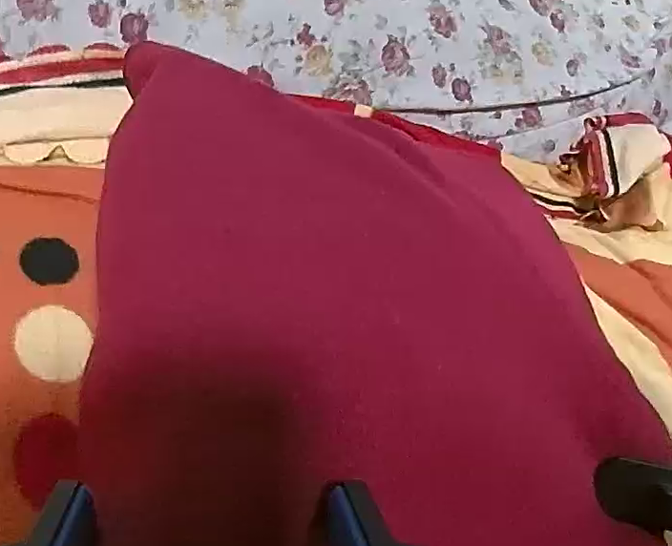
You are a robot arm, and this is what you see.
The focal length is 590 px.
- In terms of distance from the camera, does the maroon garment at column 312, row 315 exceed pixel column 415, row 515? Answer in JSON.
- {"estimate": true}
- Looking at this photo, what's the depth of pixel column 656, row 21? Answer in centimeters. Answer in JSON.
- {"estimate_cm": 57.7}
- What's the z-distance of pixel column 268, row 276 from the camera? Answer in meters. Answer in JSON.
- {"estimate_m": 0.150}
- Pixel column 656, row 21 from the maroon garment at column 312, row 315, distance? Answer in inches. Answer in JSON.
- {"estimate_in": 26.1}
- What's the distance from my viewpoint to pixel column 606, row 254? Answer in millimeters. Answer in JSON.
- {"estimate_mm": 458}
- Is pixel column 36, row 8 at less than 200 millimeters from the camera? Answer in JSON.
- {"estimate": false}
